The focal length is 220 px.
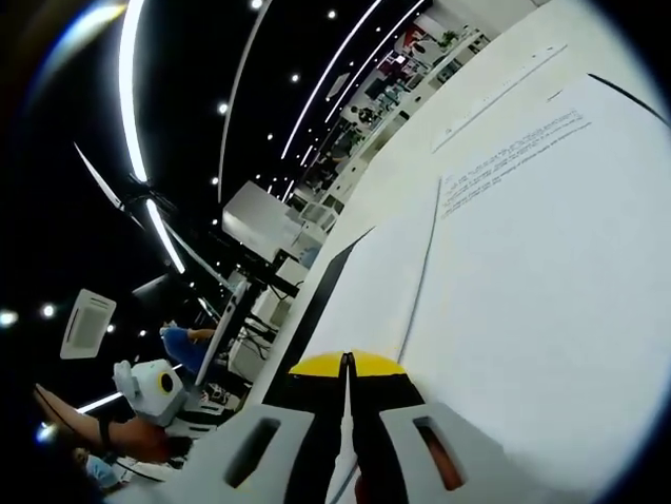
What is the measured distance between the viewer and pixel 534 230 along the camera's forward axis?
0.072m

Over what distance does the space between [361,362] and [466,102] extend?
1.389ft

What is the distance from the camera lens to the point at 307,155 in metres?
5.347

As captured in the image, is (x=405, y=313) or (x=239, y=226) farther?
(x=239, y=226)

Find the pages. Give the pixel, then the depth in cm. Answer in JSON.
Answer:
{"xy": [419, 273], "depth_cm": 14.8}

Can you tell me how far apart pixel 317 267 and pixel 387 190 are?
262mm

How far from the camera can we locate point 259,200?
15.053ft

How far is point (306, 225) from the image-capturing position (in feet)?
11.600

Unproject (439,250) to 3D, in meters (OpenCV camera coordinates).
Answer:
(0.071, -0.001, 0.140)

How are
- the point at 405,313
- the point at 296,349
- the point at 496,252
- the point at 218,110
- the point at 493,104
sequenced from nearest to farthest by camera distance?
the point at 496,252
the point at 405,313
the point at 493,104
the point at 296,349
the point at 218,110

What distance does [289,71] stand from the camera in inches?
121.91

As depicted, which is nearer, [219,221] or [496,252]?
[496,252]

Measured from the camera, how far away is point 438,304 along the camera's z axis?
0.368 ft

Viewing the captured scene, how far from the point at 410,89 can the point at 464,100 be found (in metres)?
3.850

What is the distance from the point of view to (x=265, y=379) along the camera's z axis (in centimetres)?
37.0

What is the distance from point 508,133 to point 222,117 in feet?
12.164

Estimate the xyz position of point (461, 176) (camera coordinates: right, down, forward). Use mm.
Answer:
(108, -66, 161)

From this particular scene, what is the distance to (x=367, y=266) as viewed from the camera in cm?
25.7
